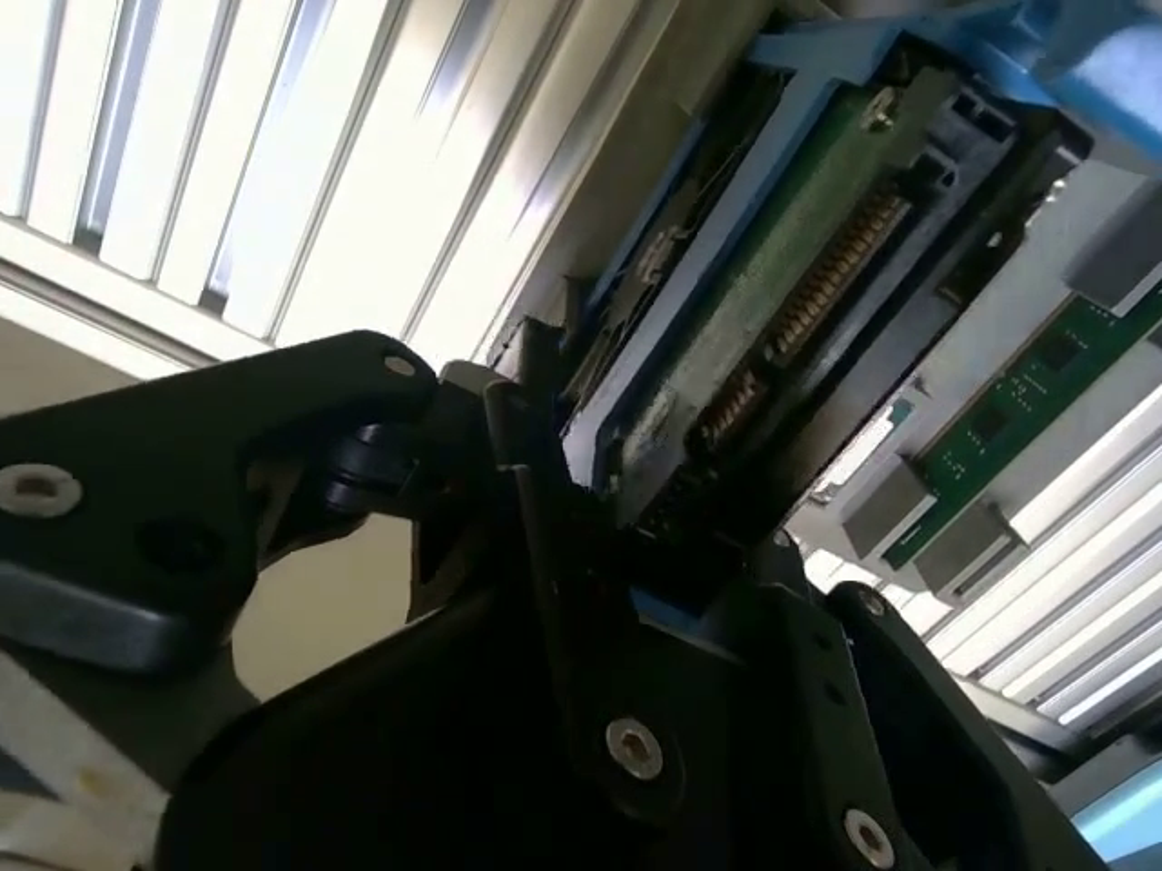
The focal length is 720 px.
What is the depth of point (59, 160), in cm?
21.7
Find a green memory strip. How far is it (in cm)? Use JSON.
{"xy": [1083, 340], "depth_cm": 21.6}
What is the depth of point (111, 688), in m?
0.06
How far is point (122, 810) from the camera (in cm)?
5.7
